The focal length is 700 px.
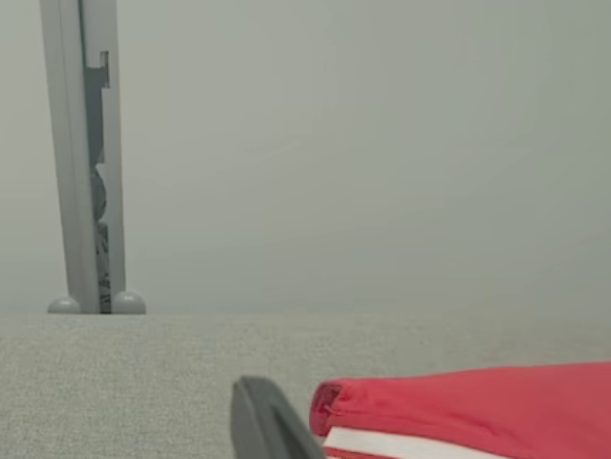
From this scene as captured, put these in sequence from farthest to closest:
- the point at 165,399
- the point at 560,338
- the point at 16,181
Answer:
the point at 16,181 > the point at 560,338 > the point at 165,399

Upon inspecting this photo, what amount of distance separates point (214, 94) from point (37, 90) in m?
0.177

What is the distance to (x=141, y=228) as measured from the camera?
760 mm

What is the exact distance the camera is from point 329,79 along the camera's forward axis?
739mm

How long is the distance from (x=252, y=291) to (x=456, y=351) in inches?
14.79

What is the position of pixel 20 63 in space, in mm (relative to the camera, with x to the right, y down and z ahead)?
(-277, -170, 679)

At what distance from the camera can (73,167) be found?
72.0cm

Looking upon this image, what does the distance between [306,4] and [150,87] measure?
0.161 metres

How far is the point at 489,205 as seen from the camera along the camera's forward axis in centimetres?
80.3

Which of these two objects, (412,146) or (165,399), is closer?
(165,399)

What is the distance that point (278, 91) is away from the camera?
736 mm

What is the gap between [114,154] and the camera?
2.394ft

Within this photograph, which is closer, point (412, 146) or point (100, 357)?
point (100, 357)

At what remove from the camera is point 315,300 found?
0.813m

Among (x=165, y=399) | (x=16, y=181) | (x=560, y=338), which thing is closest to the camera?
(x=165, y=399)

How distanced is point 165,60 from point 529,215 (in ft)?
1.302

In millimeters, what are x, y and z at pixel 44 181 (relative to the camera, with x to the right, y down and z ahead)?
(-269, -56, 717)

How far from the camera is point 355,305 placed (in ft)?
2.689

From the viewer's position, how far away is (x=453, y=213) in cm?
79.9

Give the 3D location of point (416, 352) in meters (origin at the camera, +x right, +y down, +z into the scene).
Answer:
(0.063, 0.074, 0.445)

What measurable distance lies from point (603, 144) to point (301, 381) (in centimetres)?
50.7

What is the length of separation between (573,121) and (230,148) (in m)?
0.320

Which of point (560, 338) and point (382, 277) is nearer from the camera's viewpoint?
point (560, 338)
